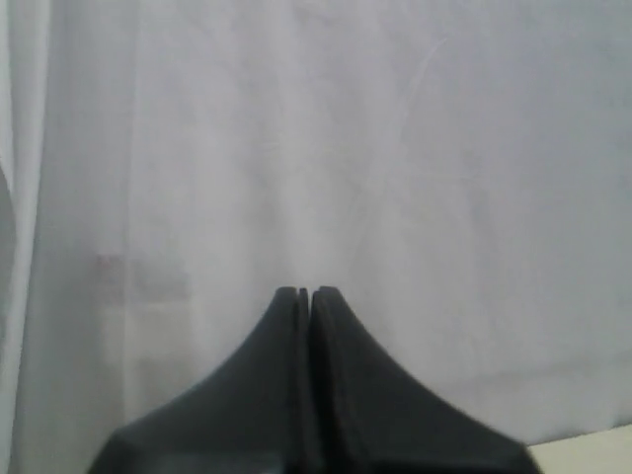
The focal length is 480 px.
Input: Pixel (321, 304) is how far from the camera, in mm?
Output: 104 mm
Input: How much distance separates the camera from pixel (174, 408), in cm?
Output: 6.4 cm
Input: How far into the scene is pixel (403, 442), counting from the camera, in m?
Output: 0.055 m
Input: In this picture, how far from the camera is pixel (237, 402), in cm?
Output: 6.6 cm
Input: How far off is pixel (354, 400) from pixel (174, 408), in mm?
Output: 24 mm
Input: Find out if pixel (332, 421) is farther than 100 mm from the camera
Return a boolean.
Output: False
